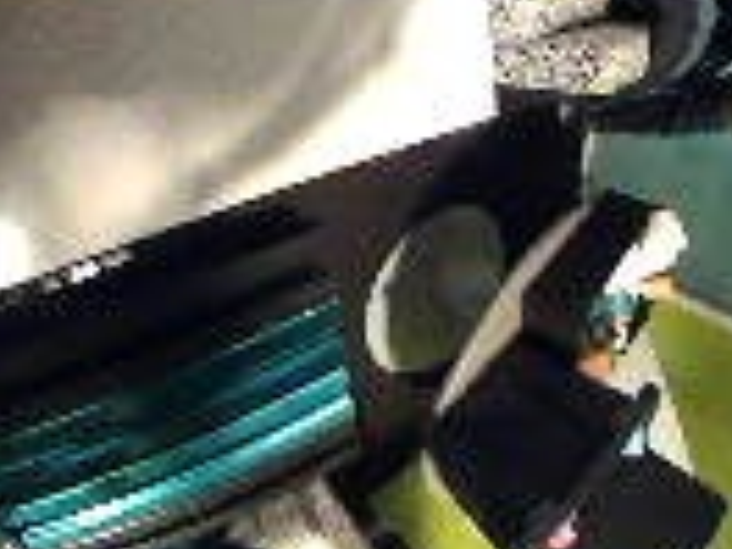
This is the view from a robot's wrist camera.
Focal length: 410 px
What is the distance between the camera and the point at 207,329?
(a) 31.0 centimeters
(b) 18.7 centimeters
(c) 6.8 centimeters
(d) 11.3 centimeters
b
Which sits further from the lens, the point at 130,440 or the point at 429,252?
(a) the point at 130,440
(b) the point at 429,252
b
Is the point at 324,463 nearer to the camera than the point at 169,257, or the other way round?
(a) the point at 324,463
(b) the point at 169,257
b
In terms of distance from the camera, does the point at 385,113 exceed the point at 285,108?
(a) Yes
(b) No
a
